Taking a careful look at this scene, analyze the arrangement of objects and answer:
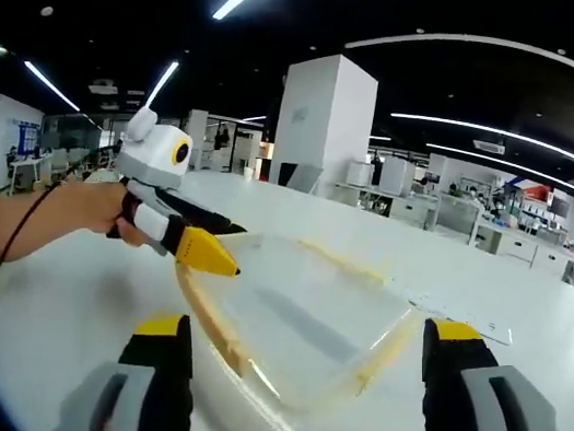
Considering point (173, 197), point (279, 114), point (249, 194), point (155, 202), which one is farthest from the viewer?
point (279, 114)

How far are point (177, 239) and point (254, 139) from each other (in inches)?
265.48

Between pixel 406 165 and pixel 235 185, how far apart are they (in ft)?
6.019

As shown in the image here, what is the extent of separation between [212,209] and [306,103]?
2873mm

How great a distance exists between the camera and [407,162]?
2.177 meters

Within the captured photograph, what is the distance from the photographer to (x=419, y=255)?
509mm

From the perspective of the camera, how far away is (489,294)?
30.8 centimetres

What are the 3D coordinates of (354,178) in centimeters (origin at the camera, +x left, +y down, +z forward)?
(-80.9, -44.5, 266.4)

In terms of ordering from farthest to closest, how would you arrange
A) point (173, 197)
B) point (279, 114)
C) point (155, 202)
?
point (279, 114)
point (173, 197)
point (155, 202)

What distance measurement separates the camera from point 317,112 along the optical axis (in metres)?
2.899

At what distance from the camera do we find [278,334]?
0.217 m

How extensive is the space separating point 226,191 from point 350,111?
2.672 m

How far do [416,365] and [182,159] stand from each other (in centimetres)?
33.2

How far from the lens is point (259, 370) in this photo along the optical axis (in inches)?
3.60

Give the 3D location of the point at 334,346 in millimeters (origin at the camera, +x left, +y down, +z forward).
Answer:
(-46, 134, 206)

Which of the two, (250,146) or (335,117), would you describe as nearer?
(335,117)

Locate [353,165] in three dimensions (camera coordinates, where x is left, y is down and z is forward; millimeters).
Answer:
(-798, -606, 2658)

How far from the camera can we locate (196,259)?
0.510ft

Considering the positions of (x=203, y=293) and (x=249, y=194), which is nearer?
(x=203, y=293)

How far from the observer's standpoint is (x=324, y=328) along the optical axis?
233 mm

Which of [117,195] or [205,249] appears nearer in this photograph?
[205,249]

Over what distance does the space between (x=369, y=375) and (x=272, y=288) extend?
225mm

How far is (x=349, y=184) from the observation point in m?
2.723
